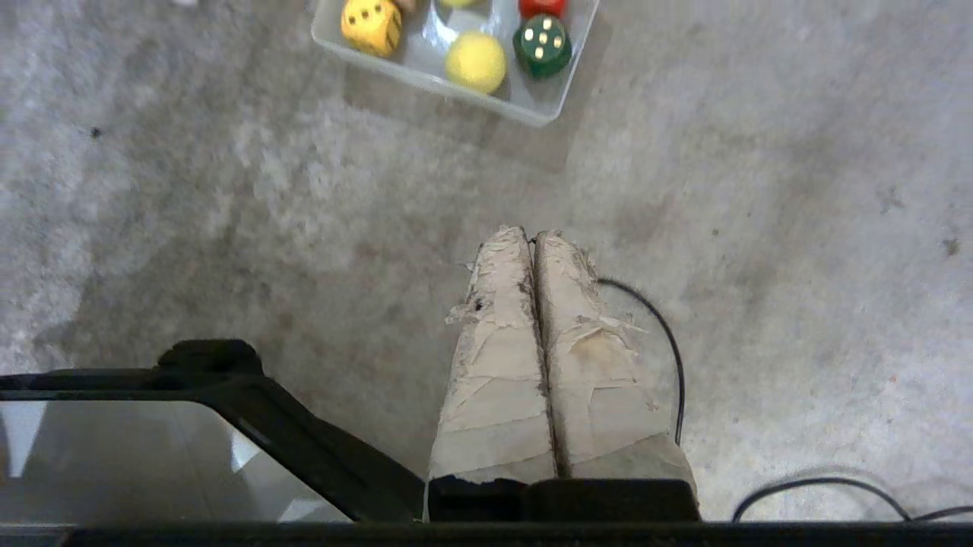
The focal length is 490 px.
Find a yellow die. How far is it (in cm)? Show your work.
Location: (372, 25)
Opposite edges: (340, 29), (401, 29)
Size in pixels = 401 − 340 = 61 px
Real size ≈ 6.3 cm
Depth = focal length × real size ÷ size in pixels = 490 × 6.3 ÷ 61 = 50.6 cm
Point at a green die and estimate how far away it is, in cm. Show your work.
Location: (542, 45)
Opposite edges: (517, 56), (568, 36)
Size in pixels = √((568 − 517)² + (56 − 36)²) = 55 px
Real size ≈ 5.5 cm
Depth = focal length × real size ÷ size in pixels = 490 × 5.5 ÷ 55 = 49.0 cm
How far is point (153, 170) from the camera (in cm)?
57.7
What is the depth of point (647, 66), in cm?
54.3
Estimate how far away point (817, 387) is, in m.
0.554
